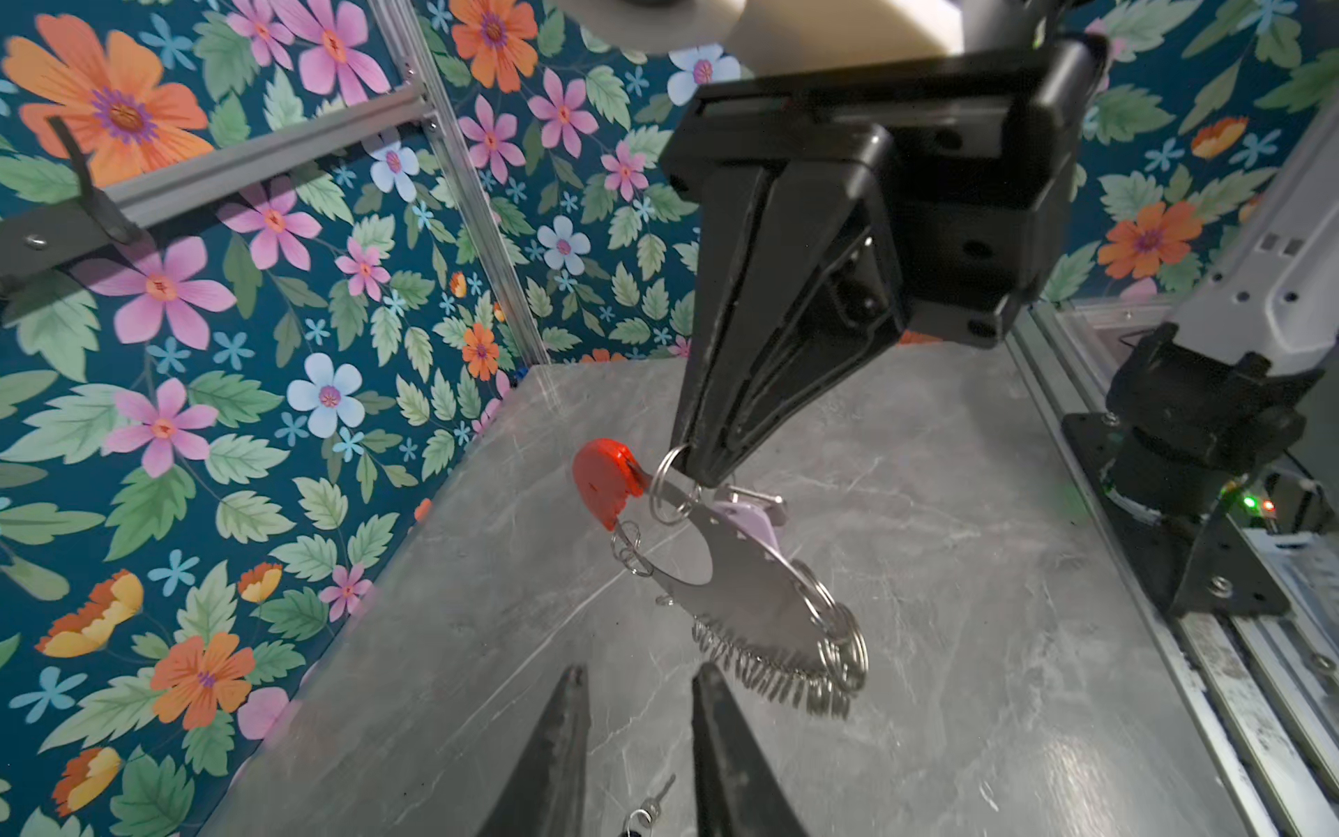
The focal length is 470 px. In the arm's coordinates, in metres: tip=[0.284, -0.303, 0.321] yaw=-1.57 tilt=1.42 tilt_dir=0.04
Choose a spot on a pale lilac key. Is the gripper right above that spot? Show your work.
Pale lilac key: at (753, 519)
Spot straight below the gripper: below the picture
Error right in the picture ≈ 0.032 m
Error up in the picture ≈ 0.052 m
Picture right, in the arm's axes = (cos(yaw), sin(yaw)) = (cos(-1.57), sin(-1.57)) = (0.001, -1.000)
Picture up, in the arm's axes = (-sin(yaw), cos(yaw)) = (1.000, 0.001)
Move = error right × picture right + error up × picture up = 0.032 × (0.001, -1.000) + 0.052 × (1.000, 0.001) = (0.052, -0.032) m
New position = tip + move = (0.284, -0.303) + (0.052, -0.032) = (0.336, -0.335) m
Length of the move = √(0.052² + (-0.032)²) = 0.061 m
Lined up (within 0.02 m)? 0.061 ≥ 0.02, so no
